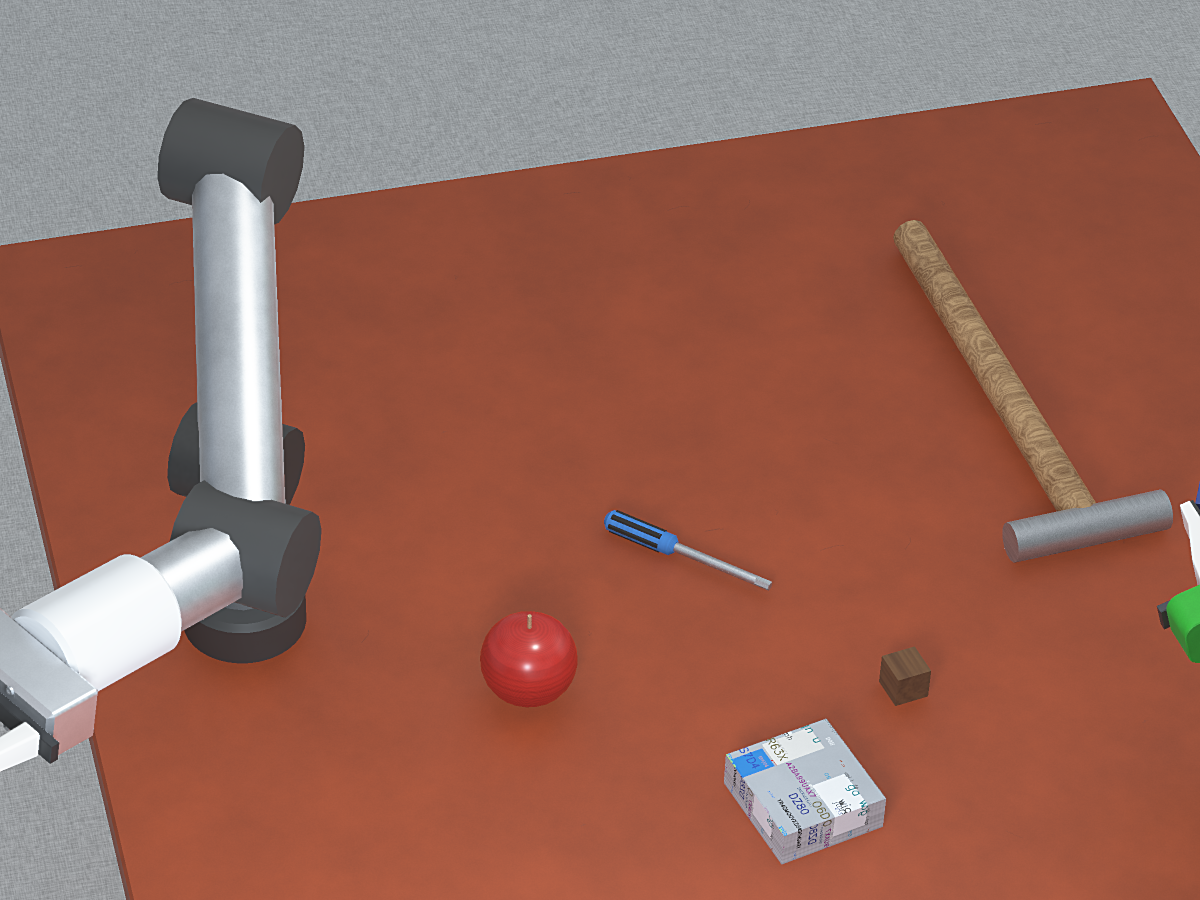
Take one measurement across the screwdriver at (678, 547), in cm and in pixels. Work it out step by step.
True size ~ 12.1 cm
Edge pixels: (605, 517), (771, 586)
Apparent size = sqrt((771 - 605)**2 + (586 - 517)**2) = 180 px
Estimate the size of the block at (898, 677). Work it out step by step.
True size ~ 3.4 cm
Edge pixels: (880, 683), (929, 668)
Apparent size = sqrt((929 - 880)**2 + (683 - 668)**2) = 51 px
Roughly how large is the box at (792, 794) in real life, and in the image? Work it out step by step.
True size ~ 7.7 cm
Edge pixels: (745, 812), (863, 768)
Apparent size = sqrt((863 - 745)**2 + (812 - 768)**2) = 126 px
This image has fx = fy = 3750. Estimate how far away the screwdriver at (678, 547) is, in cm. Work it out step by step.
Depth = focal length * true size / apparent size = 3750 * 12.1 / 180 = 252.1 cm
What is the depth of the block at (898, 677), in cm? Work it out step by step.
Depth = focal length * true size / apparent size = 3750 * 3.4 / 51 = 250.0 cm
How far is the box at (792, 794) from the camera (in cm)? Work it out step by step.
Depth = focal length * true size / apparent size = 3750 * 7.7 / 126 = 229.2 cm
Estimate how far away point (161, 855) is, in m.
2.25
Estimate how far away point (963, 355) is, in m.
2.59
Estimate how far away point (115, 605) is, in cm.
195.7
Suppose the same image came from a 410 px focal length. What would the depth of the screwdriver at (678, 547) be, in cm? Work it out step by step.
Depth = focal length * true size / apparent size = 410 * 12.1 / 180 = 27.6 cm
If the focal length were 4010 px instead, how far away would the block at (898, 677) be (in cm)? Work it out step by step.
Depth = focal length * true size / apparent size = 4010 * 3.4 / 51 = 267.3 cm
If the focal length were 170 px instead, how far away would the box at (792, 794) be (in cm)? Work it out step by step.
Depth = focal length * true size / apparent size = 170 * 7.7 / 126 = 10.4 cm
